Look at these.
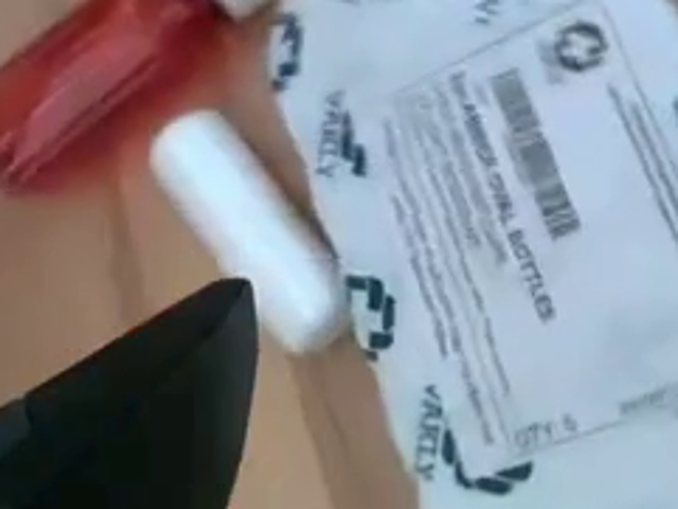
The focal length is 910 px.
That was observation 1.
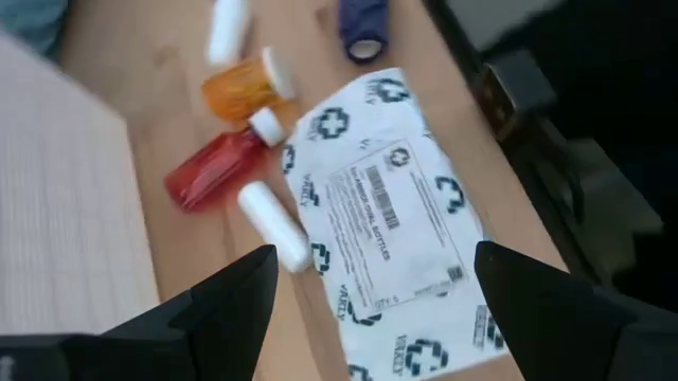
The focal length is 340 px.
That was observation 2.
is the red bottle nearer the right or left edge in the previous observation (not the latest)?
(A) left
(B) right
A
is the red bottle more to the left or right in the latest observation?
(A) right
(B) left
B
